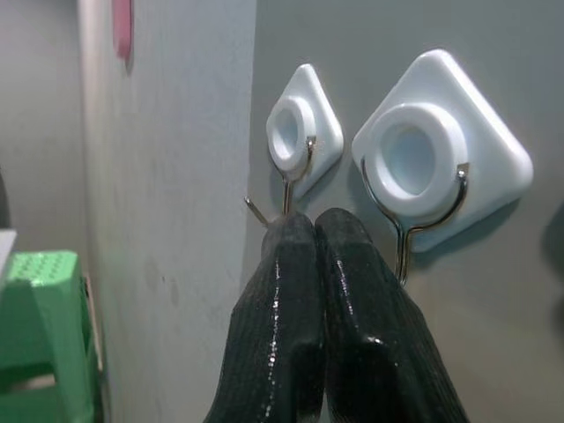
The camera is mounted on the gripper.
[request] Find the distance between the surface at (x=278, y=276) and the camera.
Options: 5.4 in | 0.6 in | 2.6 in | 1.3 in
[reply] 2.6 in
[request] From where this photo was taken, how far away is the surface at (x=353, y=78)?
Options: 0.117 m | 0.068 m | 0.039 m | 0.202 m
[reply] 0.117 m
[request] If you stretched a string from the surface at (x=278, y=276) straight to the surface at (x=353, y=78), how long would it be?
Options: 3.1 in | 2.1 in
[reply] 3.1 in
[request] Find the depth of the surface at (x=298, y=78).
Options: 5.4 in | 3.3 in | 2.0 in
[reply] 5.4 in
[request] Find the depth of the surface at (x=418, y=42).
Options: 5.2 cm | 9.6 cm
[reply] 9.6 cm
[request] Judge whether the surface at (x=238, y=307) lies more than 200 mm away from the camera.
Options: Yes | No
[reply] No
